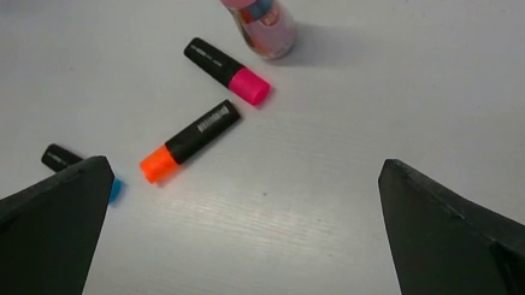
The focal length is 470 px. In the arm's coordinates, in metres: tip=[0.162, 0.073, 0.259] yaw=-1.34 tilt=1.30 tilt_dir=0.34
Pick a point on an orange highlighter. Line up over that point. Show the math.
Orange highlighter: pixel (188, 141)
Spot straight below the gripper: (367, 256)
Offset right in the image: about -0.152 m
Offset up in the image: about 0.105 m
Image right, in the arm's axes = (cos(yaw), sin(yaw)) = (cos(-1.34), sin(-1.34)) = (0.229, -0.973)
Image up, in the arm's axes = (-sin(yaw), cos(yaw)) = (0.973, 0.229)
Move = offset right * image right + offset up * image up = -0.152 * (0.229, -0.973) + 0.105 * (0.973, 0.229) = (0.067, 0.172) m
New position = tip + move = (0.162, 0.073) + (0.067, 0.172) = (0.229, 0.245) m
Distance to move = sqrt(0.067^2 + 0.172^2) = 0.185 m
Lined up to begin with (within 0.02 m)? 0.185 >= 0.02, so no
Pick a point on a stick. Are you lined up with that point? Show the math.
Stick: pixel (251, 1)
Spot straight below the gripper: (367, 256)
Offset right in the image: about -0.060 m
Offset up in the image: about 0.182 m
Image right, in the arm's axes = (cos(yaw), sin(yaw)) = (cos(-1.34), sin(-1.34)) = (0.229, -0.973)
Image up, in the arm's axes = (-sin(yaw), cos(yaw)) = (0.973, 0.229)
Move = offset right * image right + offset up * image up = -0.060 * (0.229, -0.973) + 0.182 * (0.973, 0.229) = (0.163, 0.100) m
New position = tip + move = (0.162, 0.073) + (0.163, 0.100) = (0.325, 0.173) m
Distance to move = sqrt(0.163^2 + 0.100^2) = 0.191 m
Lined up (within 0.02 m)? 0.191 >= 0.02, so no
